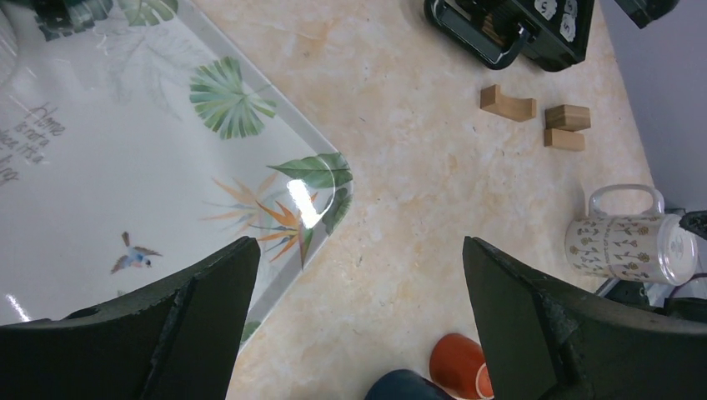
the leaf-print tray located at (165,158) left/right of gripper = Left
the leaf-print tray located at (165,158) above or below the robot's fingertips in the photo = Above
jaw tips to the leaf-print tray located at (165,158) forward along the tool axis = 12.6 centimetres
